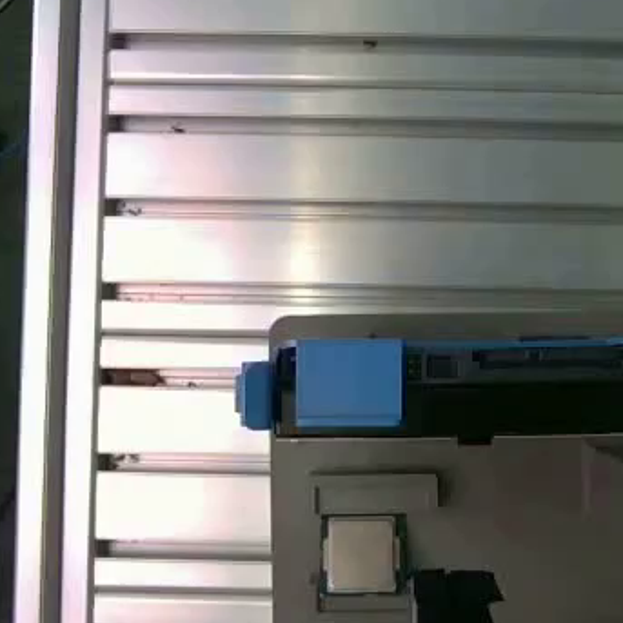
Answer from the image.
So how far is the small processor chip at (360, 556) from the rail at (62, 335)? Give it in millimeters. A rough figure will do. Somewhere around 174mm.
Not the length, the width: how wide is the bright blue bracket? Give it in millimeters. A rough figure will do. Around 27mm across.
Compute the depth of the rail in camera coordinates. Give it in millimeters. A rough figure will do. Close to 341mm.
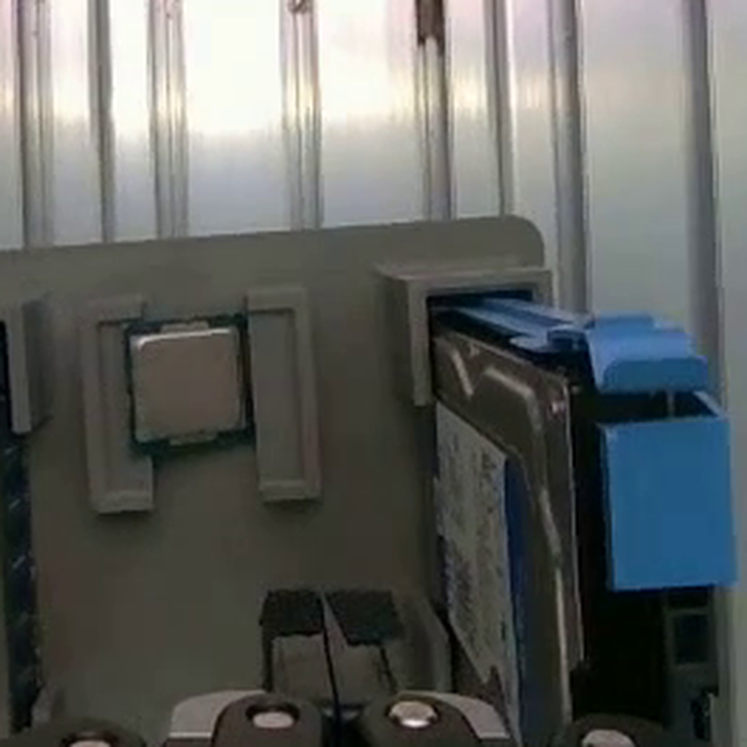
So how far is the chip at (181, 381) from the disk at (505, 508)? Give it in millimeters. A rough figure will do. Somewhere around 119mm.
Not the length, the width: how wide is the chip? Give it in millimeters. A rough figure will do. Around 32mm across.
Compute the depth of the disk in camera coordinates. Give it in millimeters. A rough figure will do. Close to 219mm.
